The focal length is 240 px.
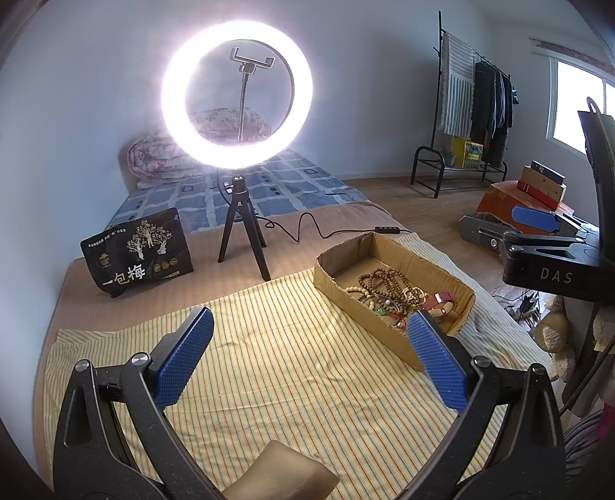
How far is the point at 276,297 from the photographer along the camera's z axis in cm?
41.8

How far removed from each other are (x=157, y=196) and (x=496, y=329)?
122.0 cm

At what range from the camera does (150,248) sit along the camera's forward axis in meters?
0.40

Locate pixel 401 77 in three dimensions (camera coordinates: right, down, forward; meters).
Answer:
(0.804, -1.434, 1.572)

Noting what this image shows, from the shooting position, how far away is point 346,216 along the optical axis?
2.256ft

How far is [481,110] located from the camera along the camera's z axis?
148.6 centimetres

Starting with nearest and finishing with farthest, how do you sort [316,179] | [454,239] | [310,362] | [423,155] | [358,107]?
[310,362]
[316,179]
[454,239]
[358,107]
[423,155]

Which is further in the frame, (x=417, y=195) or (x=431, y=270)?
(x=417, y=195)

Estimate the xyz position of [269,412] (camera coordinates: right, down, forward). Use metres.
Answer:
(-0.049, 0.215, 0.242)

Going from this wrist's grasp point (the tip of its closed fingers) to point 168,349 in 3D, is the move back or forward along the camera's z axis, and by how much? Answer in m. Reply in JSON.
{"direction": "back", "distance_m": 0.061}

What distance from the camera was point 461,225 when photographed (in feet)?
0.47

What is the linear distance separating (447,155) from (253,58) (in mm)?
2034

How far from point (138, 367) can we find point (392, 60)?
2.24 metres

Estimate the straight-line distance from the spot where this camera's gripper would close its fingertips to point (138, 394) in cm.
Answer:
10.0

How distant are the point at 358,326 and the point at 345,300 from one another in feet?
0.17

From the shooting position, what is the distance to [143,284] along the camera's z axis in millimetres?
422

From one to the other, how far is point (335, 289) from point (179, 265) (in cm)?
32.2

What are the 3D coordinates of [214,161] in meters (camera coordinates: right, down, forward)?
(-0.149, -0.128, 0.339)

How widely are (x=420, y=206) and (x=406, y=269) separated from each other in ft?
4.37

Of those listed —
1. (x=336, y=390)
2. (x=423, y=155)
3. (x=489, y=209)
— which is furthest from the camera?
(x=423, y=155)

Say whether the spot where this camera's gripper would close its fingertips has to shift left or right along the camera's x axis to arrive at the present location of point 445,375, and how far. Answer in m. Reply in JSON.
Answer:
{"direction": "right", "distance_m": 0.050}

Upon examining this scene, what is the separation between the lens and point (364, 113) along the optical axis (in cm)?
168.7

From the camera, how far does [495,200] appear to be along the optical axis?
1266 millimetres

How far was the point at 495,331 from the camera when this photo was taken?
0.33 m

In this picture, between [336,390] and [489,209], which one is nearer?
[336,390]

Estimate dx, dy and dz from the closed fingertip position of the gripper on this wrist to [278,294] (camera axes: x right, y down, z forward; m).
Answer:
(-0.054, 0.059, 0.292)

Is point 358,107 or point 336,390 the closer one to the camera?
point 336,390
